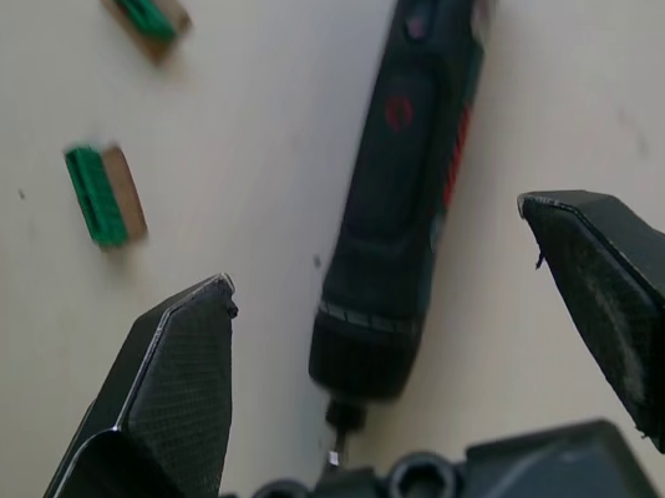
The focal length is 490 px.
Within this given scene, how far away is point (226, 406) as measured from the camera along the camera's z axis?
92mm

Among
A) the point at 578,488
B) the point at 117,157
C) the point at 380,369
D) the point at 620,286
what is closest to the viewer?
the point at 578,488

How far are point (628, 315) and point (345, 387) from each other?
0.098 meters

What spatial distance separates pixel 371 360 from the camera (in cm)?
14.8

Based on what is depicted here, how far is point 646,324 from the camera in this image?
0.206 ft

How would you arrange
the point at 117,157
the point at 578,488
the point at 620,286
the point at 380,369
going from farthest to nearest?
the point at 117,157 → the point at 380,369 → the point at 620,286 → the point at 578,488

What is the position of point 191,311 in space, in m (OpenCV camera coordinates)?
(-0.026, 0.011, 0.090)

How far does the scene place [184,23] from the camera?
0.205 metres

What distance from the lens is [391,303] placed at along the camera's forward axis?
14.6 cm

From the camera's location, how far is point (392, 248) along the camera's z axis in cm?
14.5

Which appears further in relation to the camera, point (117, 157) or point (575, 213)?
point (117, 157)

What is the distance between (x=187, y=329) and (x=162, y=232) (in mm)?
124

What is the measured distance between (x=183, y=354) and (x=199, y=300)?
0.015 metres

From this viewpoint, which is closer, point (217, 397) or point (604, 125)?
point (217, 397)

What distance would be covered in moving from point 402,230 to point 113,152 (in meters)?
0.133

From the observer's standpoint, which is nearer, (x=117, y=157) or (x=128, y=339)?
(x=128, y=339)

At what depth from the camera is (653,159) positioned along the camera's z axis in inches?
6.55

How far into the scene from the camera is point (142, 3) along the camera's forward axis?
20.4 cm

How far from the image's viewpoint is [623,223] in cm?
7.4

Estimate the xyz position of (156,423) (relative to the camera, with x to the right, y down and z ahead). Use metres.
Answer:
(-0.025, 0.025, 0.069)

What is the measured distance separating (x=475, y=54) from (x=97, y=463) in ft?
0.456

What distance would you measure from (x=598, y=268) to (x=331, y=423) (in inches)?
4.46

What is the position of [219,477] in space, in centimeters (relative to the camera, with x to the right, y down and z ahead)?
(-1.9, 3.8, 8.2)
